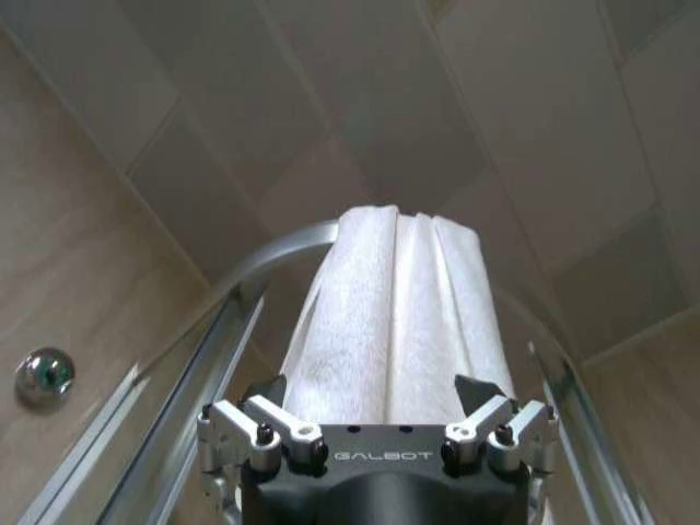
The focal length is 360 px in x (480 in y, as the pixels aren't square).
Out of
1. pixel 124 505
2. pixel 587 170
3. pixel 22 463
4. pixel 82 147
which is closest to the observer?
pixel 124 505

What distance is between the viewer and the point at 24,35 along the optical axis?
3.128ft

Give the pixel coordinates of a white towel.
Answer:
(394, 312)

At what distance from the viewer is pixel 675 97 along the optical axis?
81.6 cm

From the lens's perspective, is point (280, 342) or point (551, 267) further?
point (280, 342)

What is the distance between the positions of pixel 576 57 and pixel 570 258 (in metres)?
0.390

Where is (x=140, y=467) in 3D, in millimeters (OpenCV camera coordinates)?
(-258, 182, 426)

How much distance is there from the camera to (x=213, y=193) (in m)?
1.042

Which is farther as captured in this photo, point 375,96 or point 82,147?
point 82,147

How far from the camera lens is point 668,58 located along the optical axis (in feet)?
2.598

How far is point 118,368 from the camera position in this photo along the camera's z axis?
849 millimetres

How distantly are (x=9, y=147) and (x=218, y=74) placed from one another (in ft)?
1.642

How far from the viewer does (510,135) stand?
0.885 metres

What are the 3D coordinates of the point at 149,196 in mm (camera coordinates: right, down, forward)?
(-619, -161, 1071)

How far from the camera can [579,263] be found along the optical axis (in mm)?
977

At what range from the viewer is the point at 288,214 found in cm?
103.7

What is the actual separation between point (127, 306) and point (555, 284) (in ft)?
3.839

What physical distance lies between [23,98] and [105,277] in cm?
40.6
